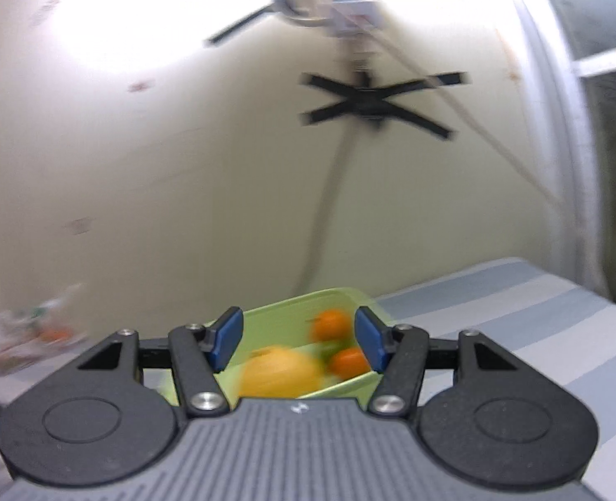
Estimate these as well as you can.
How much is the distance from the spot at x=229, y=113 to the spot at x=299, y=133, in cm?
Looks like 10.1cm.
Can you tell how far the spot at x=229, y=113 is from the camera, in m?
Around 0.370m.
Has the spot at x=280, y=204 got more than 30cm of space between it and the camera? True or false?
true
